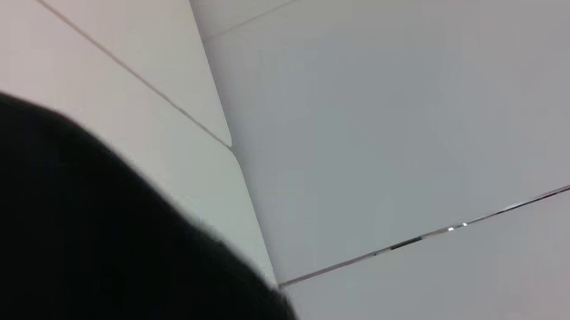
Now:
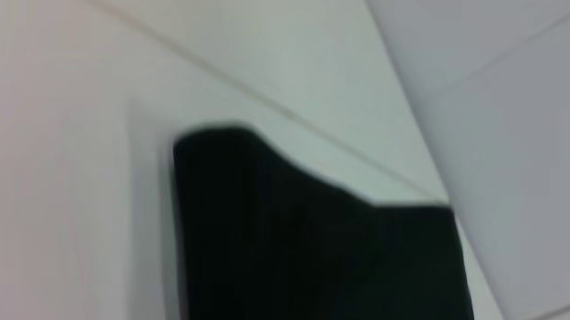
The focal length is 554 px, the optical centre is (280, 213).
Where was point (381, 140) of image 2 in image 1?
[142, 40]
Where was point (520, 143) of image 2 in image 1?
[309, 83]
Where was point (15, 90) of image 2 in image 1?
out of view
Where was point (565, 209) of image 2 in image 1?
[346, 159]
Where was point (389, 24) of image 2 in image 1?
out of view
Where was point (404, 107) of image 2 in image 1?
[189, 21]
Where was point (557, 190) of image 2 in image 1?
[340, 139]
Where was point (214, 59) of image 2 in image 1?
out of view
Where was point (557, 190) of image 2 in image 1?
[340, 138]
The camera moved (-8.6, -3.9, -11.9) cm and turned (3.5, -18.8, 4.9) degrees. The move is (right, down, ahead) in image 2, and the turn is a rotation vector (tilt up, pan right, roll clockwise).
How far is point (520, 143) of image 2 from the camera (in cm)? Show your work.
Same point in image 1: (309, 83)
Lens distortion: small
Corrected for the turn = (309, 83) rotated by (-3.5, 18.8, -4.9) degrees = (489, 100)
Disparity in y = 100 − 143 = -43 px
Pixels from centre = 100 − 213 = -113 px
Depth = (focal length × move down − pixels from centre × move ahead) ÷ disparity = (554 × (-3.9) − (-113) × (-11.9)) ÷ (-43) = (-2160.6 − 1344.7) ÷ (-43) = -3505.3 ÷ (-43) = 81.5 cm
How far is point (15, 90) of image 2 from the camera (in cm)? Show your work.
Same point in image 1: out of view, so can't triangulate
Depth by eye ≈ 23.9 cm
